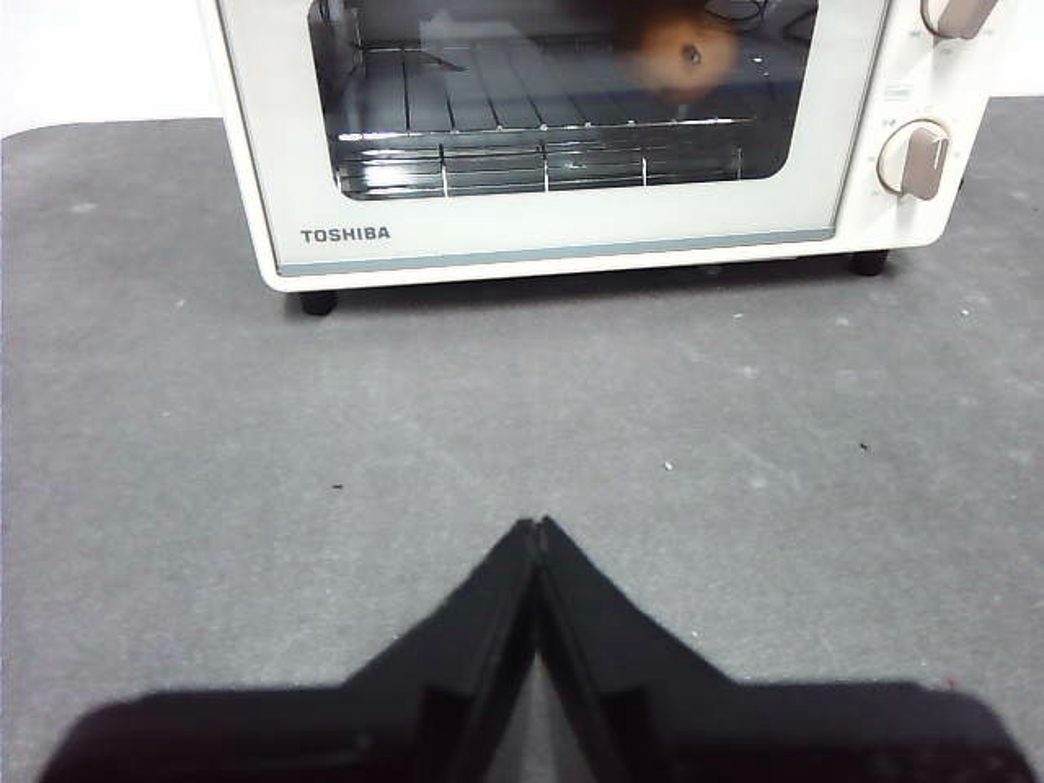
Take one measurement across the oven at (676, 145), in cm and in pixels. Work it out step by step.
Physical size ≈ 35.4 cm
Edges: (230, 145), (971, 145)
Apparent size = 971 - 230 = 741 px
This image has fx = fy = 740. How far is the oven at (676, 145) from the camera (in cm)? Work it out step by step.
Distance = focal length * physical size / apparent size = 740 * 35.4 / 741 = 35.4 cm
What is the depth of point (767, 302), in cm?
41.1
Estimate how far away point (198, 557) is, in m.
0.262
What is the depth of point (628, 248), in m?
0.382
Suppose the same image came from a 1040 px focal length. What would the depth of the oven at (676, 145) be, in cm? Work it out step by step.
Distance = focal length * physical size / apparent size = 1040 * 35.4 / 741 = 49.7 cm
